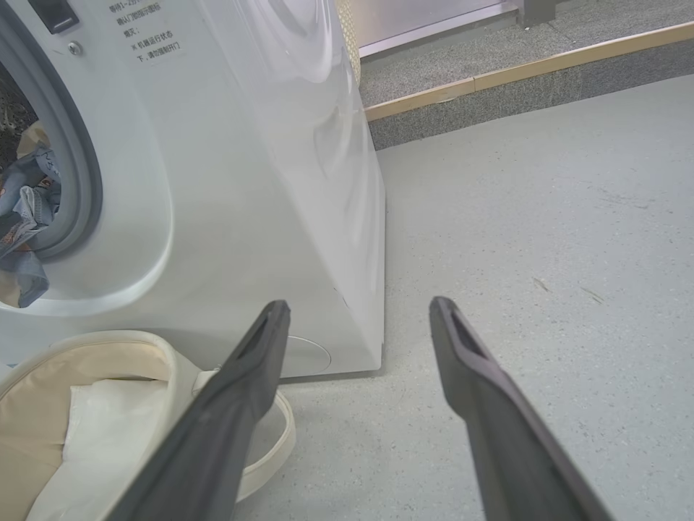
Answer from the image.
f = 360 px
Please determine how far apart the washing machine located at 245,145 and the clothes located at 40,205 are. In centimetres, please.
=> They're about 30 centimetres apart.
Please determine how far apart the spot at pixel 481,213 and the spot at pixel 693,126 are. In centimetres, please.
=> They're about 47 centimetres apart.
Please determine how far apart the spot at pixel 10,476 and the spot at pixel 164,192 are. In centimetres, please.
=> They're about 43 centimetres apart.
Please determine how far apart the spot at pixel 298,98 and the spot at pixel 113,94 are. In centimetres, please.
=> They're about 15 centimetres apart.
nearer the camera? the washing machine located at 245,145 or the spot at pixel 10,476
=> the washing machine located at 245,145
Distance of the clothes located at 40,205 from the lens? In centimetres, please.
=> Its depth is about 39 centimetres.
